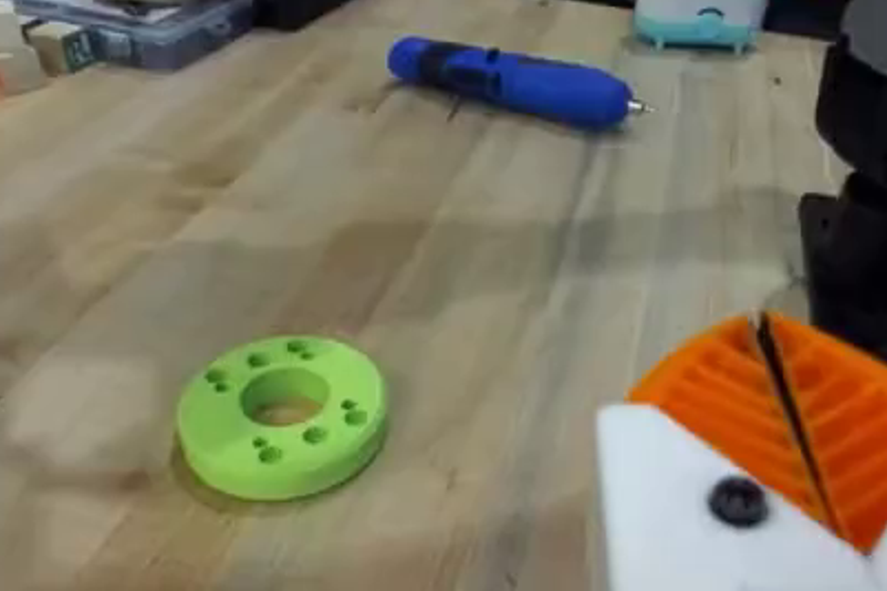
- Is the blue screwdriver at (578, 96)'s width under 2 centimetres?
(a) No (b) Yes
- a
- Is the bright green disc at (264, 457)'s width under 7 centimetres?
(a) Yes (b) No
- b
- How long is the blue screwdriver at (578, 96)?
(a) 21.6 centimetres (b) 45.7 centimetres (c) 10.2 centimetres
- a
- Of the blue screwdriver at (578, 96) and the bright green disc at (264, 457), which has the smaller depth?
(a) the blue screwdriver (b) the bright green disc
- b
